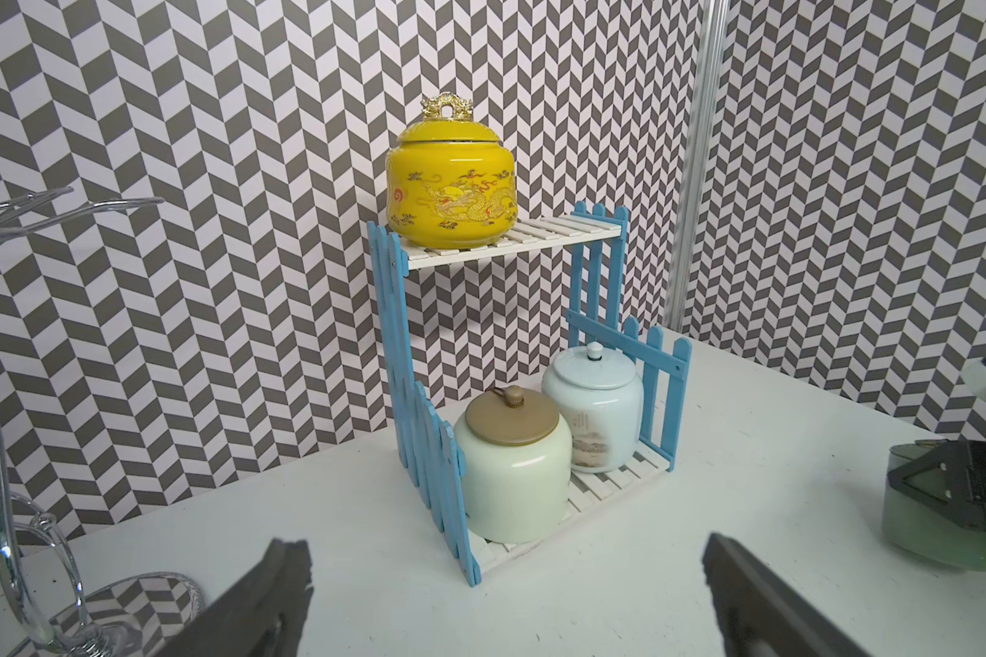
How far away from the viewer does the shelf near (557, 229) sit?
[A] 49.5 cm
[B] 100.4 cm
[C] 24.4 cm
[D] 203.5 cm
A

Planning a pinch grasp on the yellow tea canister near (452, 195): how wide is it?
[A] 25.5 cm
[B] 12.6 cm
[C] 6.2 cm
B

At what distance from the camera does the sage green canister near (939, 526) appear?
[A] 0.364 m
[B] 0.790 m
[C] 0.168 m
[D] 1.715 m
A

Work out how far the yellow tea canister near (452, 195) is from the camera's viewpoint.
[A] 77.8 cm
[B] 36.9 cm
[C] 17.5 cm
B

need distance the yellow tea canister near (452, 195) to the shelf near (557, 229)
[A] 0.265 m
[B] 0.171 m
B

